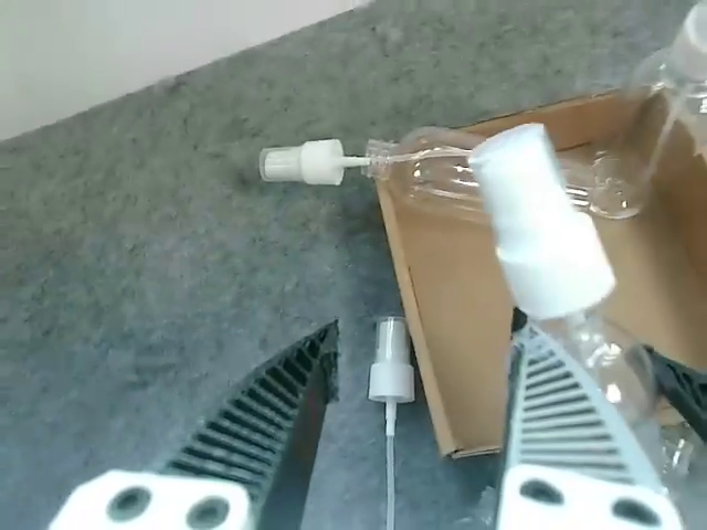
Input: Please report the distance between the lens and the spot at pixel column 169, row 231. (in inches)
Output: 12.1
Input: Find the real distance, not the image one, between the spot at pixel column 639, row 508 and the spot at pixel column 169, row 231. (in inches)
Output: 11.3
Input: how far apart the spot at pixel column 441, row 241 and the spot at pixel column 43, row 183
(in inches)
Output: 10.5
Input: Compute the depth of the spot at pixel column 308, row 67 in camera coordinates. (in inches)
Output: 13.1
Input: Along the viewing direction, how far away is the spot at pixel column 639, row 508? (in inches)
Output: 2.8
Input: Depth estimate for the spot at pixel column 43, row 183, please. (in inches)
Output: 13.2
